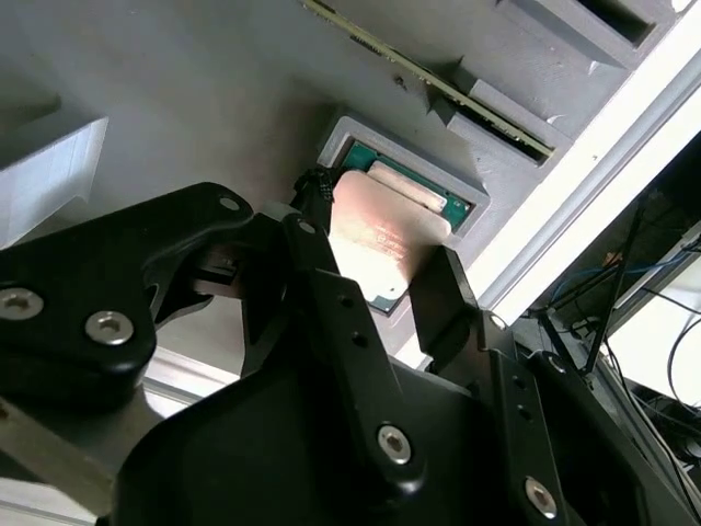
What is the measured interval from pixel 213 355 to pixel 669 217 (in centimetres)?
124.0

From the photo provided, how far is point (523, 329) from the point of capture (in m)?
1.25

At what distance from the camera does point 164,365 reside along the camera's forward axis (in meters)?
0.21

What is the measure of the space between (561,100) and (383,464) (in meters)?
0.13

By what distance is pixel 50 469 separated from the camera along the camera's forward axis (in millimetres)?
61

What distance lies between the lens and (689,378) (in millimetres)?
1245

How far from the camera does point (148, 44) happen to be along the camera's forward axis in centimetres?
13.1

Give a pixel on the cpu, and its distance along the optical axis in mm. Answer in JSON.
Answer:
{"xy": [383, 235], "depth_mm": 151}

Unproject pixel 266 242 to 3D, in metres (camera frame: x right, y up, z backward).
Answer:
(-0.021, 0.004, -0.112)

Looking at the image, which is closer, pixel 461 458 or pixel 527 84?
pixel 461 458

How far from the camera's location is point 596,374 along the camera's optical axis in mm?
1068

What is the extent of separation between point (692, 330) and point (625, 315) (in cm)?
19.7

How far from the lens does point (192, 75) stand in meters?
0.14

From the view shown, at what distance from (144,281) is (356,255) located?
0.288 feet

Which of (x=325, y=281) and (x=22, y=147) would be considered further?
(x=22, y=147)

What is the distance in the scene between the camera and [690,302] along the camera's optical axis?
1.09 meters

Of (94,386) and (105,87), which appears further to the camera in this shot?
(105,87)

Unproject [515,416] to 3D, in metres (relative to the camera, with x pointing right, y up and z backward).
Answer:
(0.032, -0.031, -0.084)
